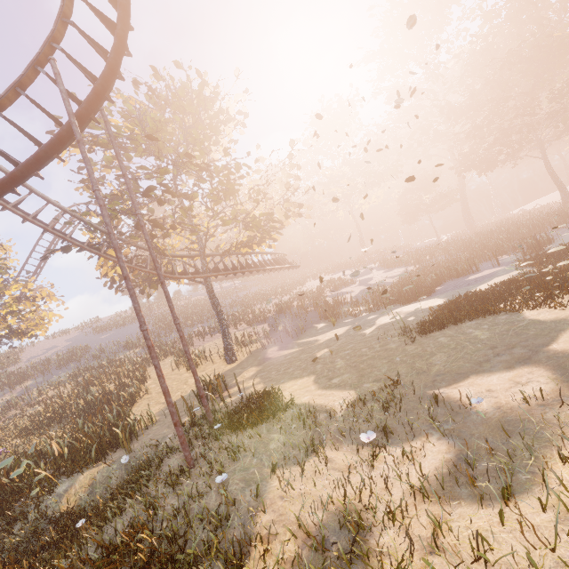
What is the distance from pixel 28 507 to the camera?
29.0 ft

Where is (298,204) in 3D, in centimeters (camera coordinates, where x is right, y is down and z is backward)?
(100, -586, -2070)

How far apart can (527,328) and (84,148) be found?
13.4 m

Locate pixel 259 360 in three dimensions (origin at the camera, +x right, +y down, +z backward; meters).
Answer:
(-1.66, 4.98, -18.66)

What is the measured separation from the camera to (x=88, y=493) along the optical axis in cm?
928

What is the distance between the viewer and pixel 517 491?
3.88 m

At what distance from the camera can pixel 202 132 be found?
19.8 m

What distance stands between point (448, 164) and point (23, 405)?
3160 inches

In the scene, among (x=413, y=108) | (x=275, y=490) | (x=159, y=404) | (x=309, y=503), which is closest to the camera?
(x=309, y=503)

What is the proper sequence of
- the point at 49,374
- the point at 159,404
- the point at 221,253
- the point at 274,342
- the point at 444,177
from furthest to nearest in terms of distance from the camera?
the point at 444,177
the point at 49,374
the point at 221,253
the point at 274,342
the point at 159,404

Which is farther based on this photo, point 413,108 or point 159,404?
point 413,108

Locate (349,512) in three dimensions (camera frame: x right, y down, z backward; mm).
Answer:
(1017, 3551, -4430)

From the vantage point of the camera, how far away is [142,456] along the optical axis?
9953 millimetres

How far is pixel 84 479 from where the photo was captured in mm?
9523

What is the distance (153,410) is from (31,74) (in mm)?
15226

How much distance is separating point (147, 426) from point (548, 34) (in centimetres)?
4976

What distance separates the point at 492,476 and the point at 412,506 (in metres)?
1.31

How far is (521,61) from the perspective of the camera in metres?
33.1

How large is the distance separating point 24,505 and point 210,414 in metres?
6.36

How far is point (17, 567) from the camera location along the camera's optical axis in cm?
754

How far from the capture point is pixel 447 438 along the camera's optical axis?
222 inches

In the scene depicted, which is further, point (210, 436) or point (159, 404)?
point (159, 404)

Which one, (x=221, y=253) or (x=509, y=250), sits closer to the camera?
(x=221, y=253)
